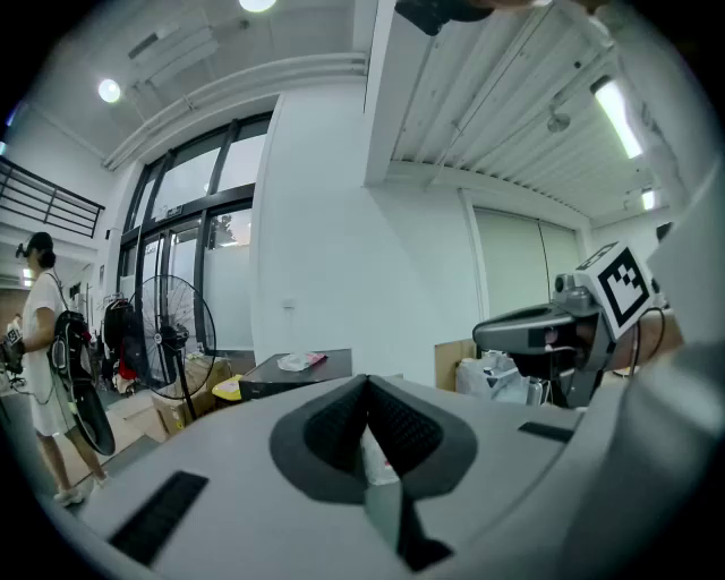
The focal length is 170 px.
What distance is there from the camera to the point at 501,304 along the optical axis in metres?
1.724

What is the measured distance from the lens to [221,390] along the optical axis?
1.027 meters

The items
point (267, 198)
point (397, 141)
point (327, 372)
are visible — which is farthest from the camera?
point (267, 198)

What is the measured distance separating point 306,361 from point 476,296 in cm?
168.7

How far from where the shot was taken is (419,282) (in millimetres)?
1548

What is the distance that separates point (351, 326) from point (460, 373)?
1.124 m

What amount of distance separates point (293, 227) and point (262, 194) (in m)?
0.591

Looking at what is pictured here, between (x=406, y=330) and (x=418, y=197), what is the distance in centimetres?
136.0

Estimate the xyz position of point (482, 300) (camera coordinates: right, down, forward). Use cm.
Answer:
(122.6, 9.6, 156.0)

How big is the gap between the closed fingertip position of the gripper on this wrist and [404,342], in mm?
1502

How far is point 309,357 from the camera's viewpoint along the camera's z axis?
3.006 feet

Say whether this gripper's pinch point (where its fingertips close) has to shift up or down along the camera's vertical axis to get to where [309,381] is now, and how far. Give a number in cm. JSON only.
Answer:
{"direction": "down", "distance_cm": 36.9}

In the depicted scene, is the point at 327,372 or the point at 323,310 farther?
the point at 323,310

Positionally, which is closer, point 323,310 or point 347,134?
point 323,310

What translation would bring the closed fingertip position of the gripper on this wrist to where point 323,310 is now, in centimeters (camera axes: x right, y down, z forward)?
(-36.7, 12.0, 137.4)

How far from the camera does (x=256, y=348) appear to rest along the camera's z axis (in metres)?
1.408

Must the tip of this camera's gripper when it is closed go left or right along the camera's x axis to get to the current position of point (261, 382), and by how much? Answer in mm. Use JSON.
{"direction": "left", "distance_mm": 509}

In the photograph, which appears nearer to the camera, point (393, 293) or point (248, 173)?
point (393, 293)

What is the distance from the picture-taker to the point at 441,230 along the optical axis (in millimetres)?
1604

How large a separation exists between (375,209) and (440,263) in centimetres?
82.8

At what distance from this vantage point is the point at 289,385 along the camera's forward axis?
69.4cm

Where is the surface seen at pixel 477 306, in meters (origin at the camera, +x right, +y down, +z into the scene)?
(1.186, 0.156, 1.583)

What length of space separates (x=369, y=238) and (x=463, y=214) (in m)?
1.123

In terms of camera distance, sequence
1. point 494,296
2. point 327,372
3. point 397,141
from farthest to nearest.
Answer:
point 494,296 → point 397,141 → point 327,372

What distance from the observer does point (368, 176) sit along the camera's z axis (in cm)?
144.8

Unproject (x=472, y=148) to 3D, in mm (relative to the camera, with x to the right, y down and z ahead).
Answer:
(1120, -1467, 1261)

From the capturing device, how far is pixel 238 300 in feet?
5.760
